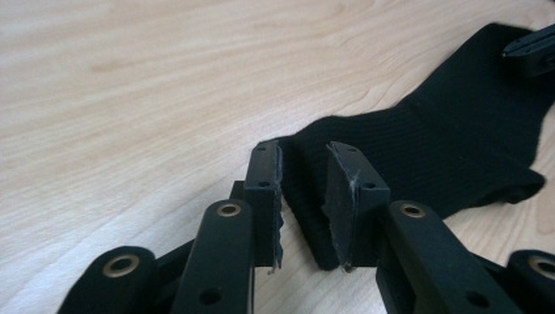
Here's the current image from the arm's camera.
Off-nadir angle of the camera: 35 deg
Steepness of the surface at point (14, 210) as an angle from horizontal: 0 deg
